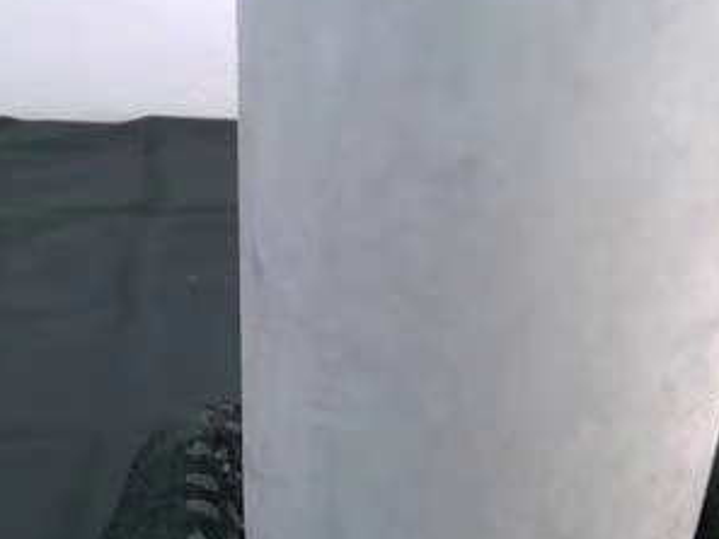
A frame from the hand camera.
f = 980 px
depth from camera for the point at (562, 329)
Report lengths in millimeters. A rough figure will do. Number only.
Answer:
54
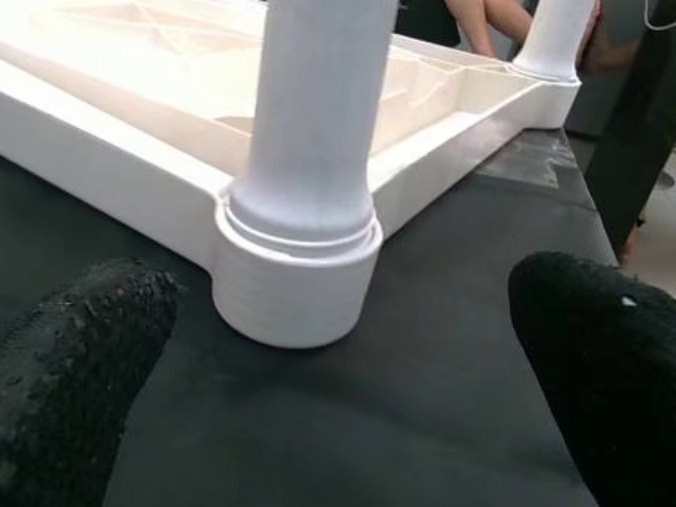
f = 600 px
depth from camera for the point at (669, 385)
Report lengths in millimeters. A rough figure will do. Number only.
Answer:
69
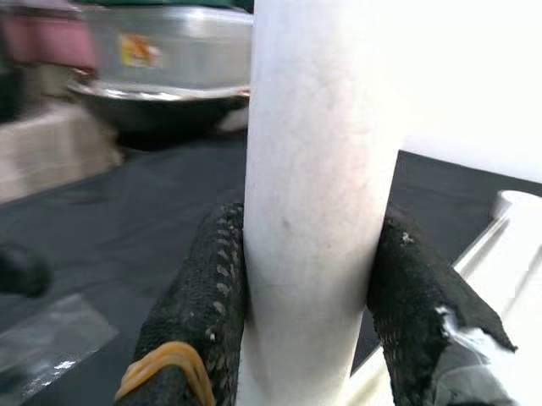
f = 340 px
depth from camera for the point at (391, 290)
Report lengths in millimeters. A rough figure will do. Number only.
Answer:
69
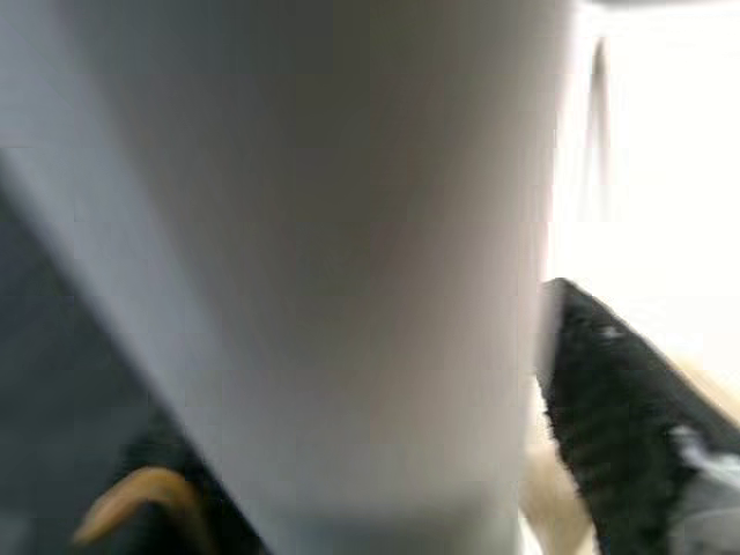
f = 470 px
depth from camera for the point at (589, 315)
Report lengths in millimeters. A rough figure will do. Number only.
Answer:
74
